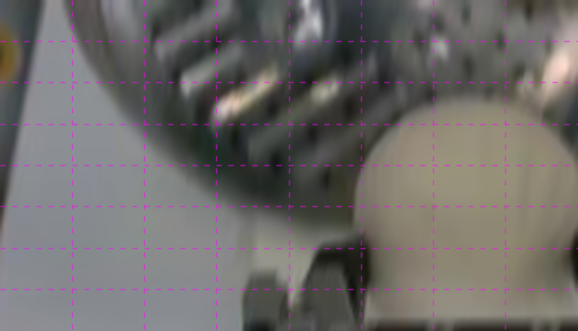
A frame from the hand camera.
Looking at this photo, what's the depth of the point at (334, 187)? 40 cm
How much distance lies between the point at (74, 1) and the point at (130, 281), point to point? 26 cm
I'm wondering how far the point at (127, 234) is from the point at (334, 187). 20 cm
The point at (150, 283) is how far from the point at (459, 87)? 26 cm
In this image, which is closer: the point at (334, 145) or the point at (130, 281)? the point at (334, 145)
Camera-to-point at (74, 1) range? 33 cm
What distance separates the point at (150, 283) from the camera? 54 cm
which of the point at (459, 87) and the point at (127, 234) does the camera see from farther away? the point at (127, 234)
